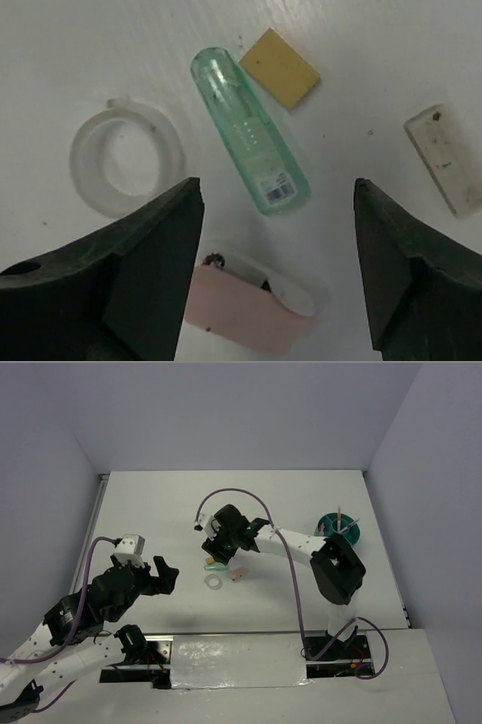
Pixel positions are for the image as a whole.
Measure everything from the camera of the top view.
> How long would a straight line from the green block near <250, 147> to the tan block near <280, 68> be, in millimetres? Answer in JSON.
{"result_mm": 40}
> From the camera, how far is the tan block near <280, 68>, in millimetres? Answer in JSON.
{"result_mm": 204}
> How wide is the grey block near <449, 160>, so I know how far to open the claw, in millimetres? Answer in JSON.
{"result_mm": 22}
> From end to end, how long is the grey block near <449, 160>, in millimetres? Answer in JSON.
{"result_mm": 56}
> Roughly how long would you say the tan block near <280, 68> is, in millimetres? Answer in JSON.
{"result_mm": 34}
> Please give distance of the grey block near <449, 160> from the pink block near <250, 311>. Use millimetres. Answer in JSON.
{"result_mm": 115}
